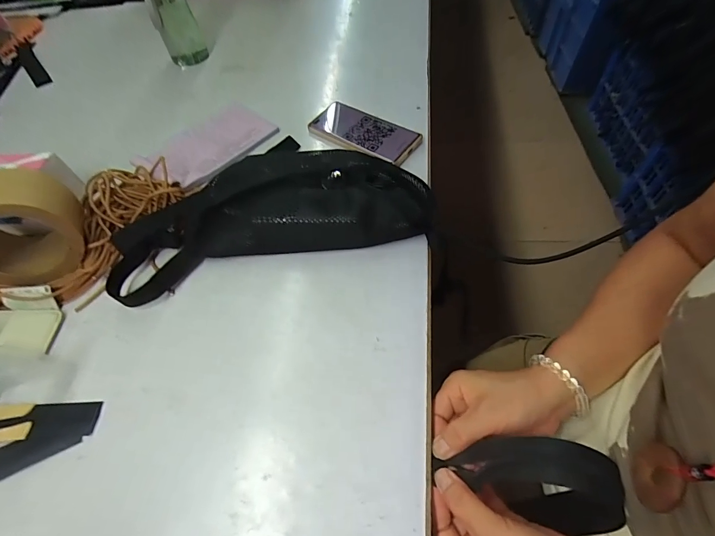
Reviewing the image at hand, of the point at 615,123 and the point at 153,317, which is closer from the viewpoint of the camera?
the point at 153,317

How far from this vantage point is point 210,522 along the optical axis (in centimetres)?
28.7

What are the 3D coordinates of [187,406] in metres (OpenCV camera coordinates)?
(-0.161, 0.130, 0.338)

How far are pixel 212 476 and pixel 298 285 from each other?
195 mm

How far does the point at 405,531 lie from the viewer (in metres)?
0.276

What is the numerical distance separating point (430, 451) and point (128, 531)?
254 millimetres

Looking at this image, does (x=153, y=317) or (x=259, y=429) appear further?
(x=153, y=317)

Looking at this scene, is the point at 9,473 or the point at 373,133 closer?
the point at 9,473

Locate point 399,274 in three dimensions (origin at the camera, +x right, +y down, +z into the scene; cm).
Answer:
(4.8, 0.7, 40.8)

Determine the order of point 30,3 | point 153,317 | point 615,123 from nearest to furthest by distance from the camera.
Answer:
1. point 153,317
2. point 30,3
3. point 615,123

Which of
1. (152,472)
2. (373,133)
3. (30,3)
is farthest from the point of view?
(30,3)

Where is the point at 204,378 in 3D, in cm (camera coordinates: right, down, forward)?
(-14.9, 10.8, 35.0)

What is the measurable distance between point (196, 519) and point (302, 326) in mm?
181

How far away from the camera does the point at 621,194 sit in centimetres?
135.9

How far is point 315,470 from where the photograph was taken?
301mm

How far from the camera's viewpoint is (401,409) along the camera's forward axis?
1.077 ft

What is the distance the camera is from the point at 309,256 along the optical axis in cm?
42.7

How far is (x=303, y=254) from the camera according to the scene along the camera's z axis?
1.404 feet

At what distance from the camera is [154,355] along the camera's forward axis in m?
0.364

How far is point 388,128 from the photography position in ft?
1.740

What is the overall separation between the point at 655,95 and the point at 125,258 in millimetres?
1331

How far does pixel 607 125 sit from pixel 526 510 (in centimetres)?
175.5

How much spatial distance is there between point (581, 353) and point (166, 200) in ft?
1.614
